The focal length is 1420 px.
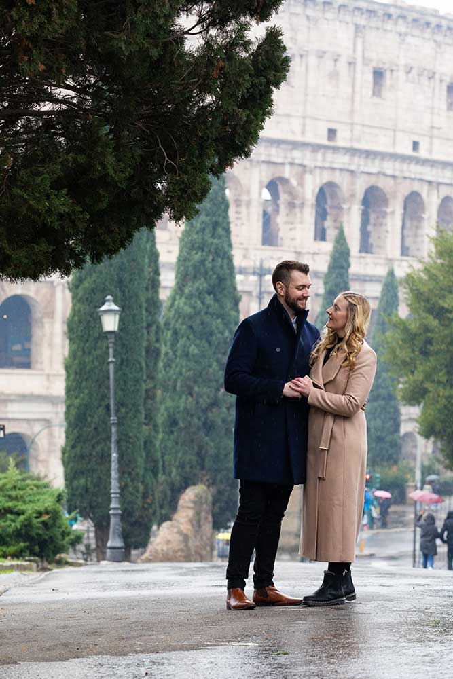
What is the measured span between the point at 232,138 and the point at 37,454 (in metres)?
42.3

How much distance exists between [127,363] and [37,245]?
2101 centimetres

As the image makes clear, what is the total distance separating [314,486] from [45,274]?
2038mm

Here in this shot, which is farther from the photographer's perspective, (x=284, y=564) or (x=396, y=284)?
(x=396, y=284)

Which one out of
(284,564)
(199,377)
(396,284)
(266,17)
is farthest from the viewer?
(396,284)

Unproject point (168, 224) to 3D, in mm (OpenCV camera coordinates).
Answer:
(-2307, -4601, 56625)

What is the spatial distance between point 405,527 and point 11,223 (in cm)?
3841

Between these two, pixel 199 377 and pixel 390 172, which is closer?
pixel 199 377

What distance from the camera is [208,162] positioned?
787cm

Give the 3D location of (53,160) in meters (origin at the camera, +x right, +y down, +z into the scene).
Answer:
(-0.91, -0.94, 7.46)

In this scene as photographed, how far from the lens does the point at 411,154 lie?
63156mm

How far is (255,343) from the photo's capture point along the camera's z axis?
22.4 ft

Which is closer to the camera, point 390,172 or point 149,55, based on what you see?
point 149,55

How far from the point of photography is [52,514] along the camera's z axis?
16.6m

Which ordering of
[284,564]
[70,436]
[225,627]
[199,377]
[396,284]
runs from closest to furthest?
[225,627], [284,564], [70,436], [199,377], [396,284]

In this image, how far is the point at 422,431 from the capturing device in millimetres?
31484

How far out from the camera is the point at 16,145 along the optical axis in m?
7.69

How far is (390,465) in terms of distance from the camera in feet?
164

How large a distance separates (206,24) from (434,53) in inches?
2300

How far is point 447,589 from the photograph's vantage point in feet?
28.0

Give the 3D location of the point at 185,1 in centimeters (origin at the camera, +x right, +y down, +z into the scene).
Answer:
(-21, -176, 737)

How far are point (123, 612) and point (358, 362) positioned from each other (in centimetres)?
182

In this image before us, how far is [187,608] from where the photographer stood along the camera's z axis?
7328 mm
